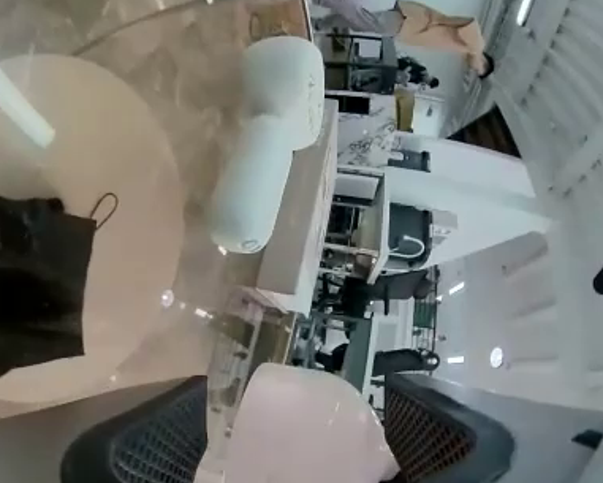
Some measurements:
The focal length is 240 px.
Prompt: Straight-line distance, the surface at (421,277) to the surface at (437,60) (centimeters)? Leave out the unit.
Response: 447.1

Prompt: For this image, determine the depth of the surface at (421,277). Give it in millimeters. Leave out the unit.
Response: 2011

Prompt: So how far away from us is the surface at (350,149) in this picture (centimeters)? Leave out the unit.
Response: 197.4

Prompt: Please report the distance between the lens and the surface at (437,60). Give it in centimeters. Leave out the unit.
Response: 370.7

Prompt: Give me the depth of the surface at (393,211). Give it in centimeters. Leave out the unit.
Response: 216.3

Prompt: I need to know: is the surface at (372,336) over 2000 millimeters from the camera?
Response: no

